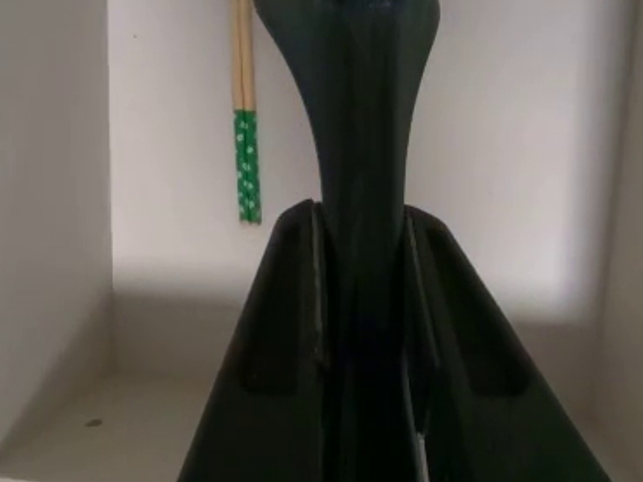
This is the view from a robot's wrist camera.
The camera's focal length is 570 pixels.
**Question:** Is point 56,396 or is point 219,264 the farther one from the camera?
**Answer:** point 219,264

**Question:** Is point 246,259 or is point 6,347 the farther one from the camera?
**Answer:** point 246,259

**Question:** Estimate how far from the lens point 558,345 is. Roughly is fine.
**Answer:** 37 centimetres

